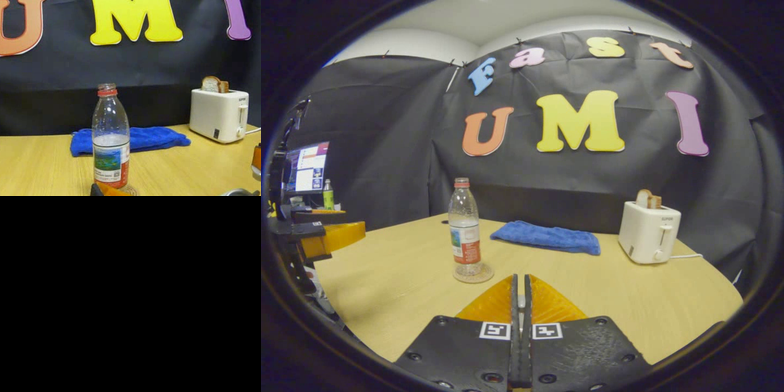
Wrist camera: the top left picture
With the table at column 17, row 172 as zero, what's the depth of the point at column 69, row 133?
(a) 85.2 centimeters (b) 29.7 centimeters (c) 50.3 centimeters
(b) 29.7 centimeters
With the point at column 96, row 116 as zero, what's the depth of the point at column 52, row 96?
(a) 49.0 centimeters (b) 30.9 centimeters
(b) 30.9 centimeters
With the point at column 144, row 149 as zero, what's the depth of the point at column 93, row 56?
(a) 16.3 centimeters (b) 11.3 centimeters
(b) 11.3 centimeters
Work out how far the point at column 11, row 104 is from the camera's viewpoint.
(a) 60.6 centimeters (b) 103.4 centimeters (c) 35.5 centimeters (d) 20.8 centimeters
(a) 60.6 centimeters
